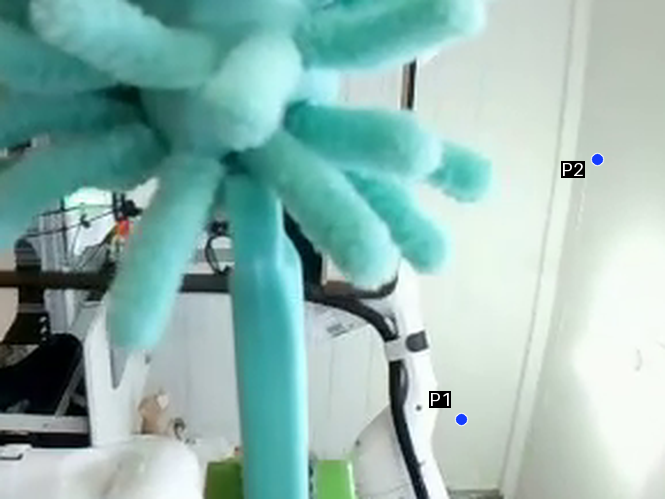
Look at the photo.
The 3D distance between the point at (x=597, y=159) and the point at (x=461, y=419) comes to 1.63 meters.
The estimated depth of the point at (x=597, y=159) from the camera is 3.52 meters.
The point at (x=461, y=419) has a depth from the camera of 4.40 meters.
